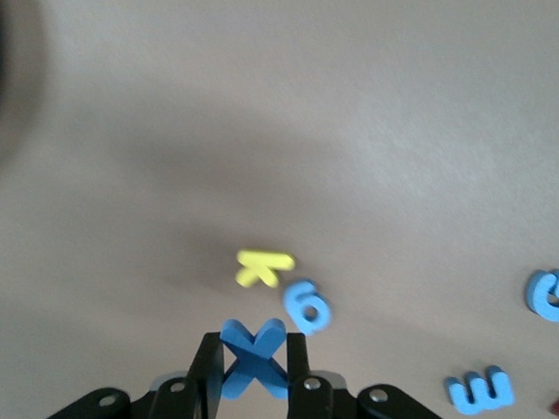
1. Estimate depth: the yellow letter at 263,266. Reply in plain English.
Measured from the camera, the yellow letter at 263,266 is 23.9 cm away.
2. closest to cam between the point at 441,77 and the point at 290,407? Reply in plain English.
In the depth comparison of the point at 441,77 and the point at 290,407, the closer one is the point at 290,407.
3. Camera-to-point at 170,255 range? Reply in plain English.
Measured from the camera, the point at 170,255 is 25.1 cm away.
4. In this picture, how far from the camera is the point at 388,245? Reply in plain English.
The distance from the camera to the point at 388,245 is 24.0 cm.
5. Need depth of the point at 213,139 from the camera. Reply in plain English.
The camera sees the point at 213,139 at a depth of 23.7 cm.
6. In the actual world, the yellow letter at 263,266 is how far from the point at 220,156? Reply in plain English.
The distance from the yellow letter at 263,266 to the point at 220,156 is 7.3 cm.
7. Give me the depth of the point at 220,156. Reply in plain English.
The distance between the camera and the point at 220,156 comes out to 23.8 cm.
